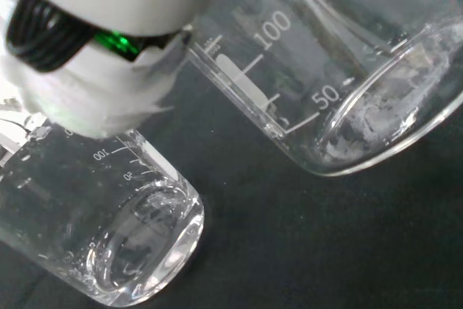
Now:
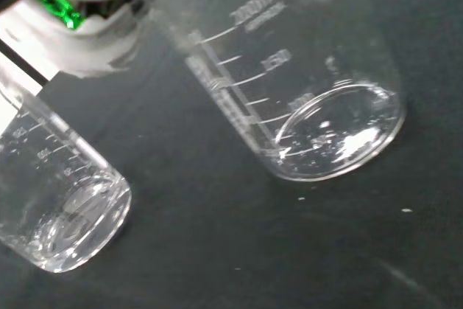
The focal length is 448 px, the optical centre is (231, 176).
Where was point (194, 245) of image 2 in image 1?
[299, 307]
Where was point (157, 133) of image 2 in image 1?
[233, 129]
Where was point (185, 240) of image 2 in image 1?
[285, 297]
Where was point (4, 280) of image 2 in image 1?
[54, 302]
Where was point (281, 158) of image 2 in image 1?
moved
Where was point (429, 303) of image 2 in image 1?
out of view
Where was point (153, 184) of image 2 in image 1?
[233, 201]
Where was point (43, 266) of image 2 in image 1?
[100, 301]
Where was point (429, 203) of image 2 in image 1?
out of view
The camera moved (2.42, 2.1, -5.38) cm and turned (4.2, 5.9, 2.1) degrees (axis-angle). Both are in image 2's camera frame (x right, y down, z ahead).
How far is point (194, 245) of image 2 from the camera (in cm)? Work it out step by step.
Match in image 1: (299, 307)
Lens distortion: small
With the camera's turn undone = (299, 307) rotated by (-4.2, -5.9, -2.1) degrees = (259, 340)
Disparity in y = 340 - 245 = 95 px
Pixels from centre = 340 - 176 = 164 px
Depth = (focal length * move down - pixels from centre * move ahead) / disparity = (448 * 2.1 - 164 * (-5.38)) / 95 = (940.8 - (-882.32)) / 95 = 1823.12 / 95 = 19.2 cm
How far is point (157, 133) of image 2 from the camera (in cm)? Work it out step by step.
Match in image 1: (233, 129)
Lens distortion: small
With the camera's turn undone = (233, 129) rotated by (-4.2, -5.9, -2.1) degrees = (186, 163)
Disparity in y = 163 - 133 = 30 px
Pixels from centre = 163 - 176 = -13 px
Depth = (focal length * move down - pixels from centre * move ahead) / disparity = (448 * 2.1 - (-13) * (-5.38)) / 30 = (940.8 - 69.94) / 30 = 870.86 / 30 = 29.0 cm
